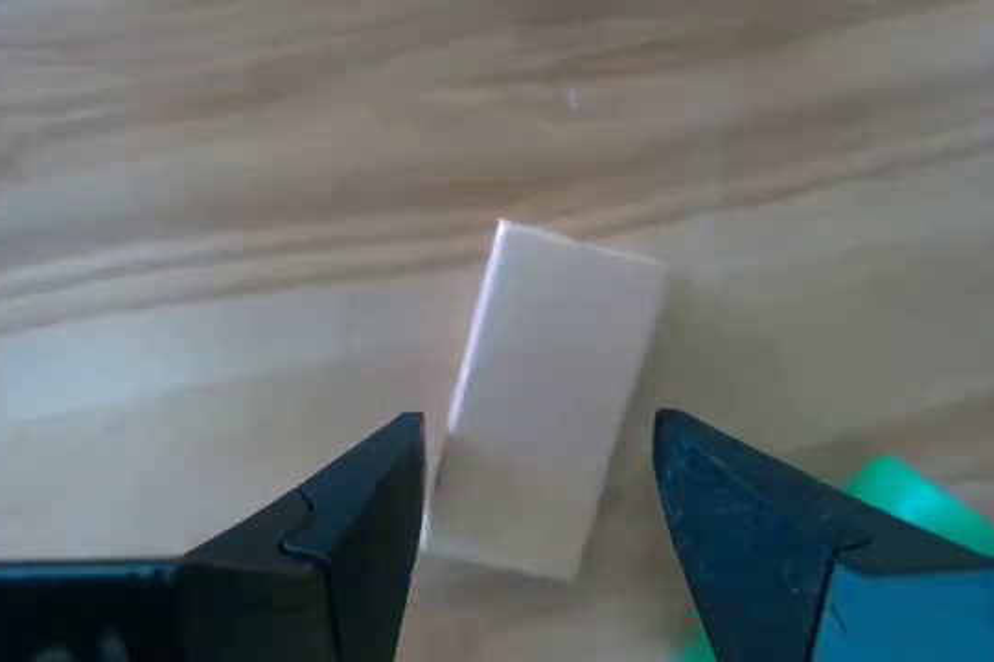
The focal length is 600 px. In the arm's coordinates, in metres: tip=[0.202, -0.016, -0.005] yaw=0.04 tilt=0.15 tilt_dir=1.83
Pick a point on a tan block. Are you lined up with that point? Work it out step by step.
Tan block: at (545, 398)
Going straight down, the gripper lands at: (548, 432)
Error right in the image ≈ -0.001 m
Error up in the image ≈ 0.006 m
Image right, in the arm's axes = (cos(yaw), sin(yaw)) = (cos(0.04), sin(0.04)) = (0.999, 0.040)
Image up, in the arm's axes = (-sin(yaw), cos(yaw)) = (-0.040, 0.999)
Move = error right × image right + error up × image up = -0.001 × (0.999, 0.040) + 0.006 × (-0.040, 0.999) = (-0.001, 0.006) m
Goal = tip + move = (0.202, -0.016) + (-0.001, 0.006) = (0.201, -0.010) m
Distance to move = √((-0.001)² + 0.006²) = 0.006 m
Lined up (within 0.02 m)? 0.006 < 0.02, so yes
